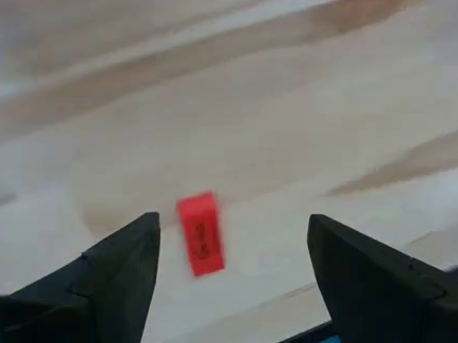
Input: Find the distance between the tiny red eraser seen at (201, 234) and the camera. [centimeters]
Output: Around 19.2 centimeters.
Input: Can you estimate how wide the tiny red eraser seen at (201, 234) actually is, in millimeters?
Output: About 20 millimeters, judging by the image.
